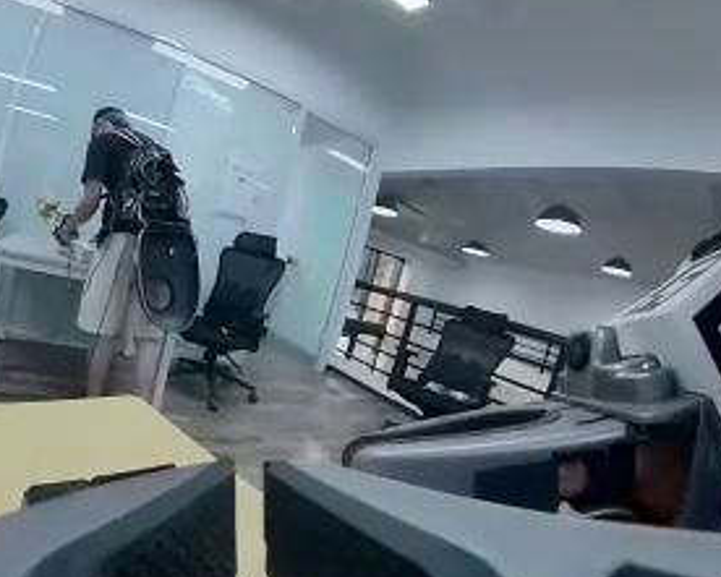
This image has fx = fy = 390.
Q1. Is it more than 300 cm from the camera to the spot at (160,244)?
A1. No.

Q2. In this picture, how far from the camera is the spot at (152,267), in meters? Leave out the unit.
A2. 1.422

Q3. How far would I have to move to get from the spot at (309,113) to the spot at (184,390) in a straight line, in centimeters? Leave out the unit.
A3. 254.9

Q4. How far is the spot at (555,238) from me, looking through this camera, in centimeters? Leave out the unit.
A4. 487.0

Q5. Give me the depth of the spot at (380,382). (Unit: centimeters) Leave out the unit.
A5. 375.7

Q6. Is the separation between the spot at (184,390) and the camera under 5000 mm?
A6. Yes.

